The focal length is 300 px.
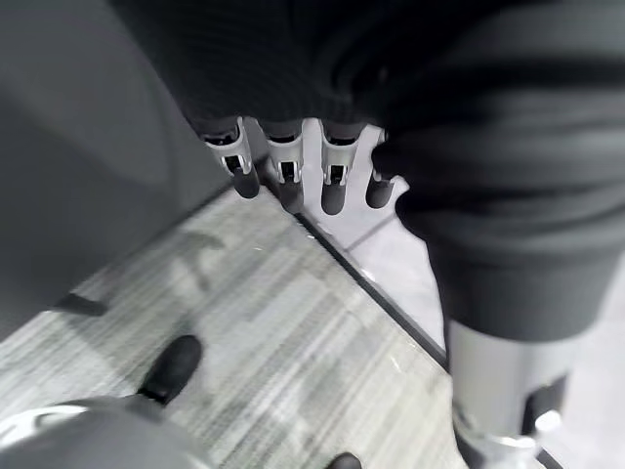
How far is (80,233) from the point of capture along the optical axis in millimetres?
226

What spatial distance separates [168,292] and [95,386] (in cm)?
18.2

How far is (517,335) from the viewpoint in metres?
0.075

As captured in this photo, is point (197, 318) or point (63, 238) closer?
point (63, 238)

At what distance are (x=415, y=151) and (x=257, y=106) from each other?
44 millimetres

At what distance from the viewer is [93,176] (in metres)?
0.184

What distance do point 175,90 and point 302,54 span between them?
4.2 centimetres

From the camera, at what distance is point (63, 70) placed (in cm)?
12.3

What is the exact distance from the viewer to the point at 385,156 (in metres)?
0.073

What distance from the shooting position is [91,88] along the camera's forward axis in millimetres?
138

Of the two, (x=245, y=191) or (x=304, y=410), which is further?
(x=304, y=410)

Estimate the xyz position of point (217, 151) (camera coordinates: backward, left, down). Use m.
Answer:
(-0.125, 0.041, -0.041)

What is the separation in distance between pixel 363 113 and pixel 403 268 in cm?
58.2

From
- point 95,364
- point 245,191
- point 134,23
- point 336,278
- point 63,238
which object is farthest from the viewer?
point 336,278

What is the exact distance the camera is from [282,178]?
6.52 inches

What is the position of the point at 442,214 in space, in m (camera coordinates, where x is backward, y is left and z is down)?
(-0.066, -0.027, -0.008)

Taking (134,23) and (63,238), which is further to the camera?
(63,238)

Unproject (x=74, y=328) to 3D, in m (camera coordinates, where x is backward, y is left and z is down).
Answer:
(-0.512, 0.405, 0.126)

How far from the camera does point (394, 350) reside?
0.685 metres

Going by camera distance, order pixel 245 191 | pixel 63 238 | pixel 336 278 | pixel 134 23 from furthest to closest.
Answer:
pixel 336 278 > pixel 63 238 > pixel 245 191 > pixel 134 23

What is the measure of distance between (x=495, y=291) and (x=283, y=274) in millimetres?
603

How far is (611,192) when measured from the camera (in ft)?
0.179

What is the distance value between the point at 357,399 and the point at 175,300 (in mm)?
411
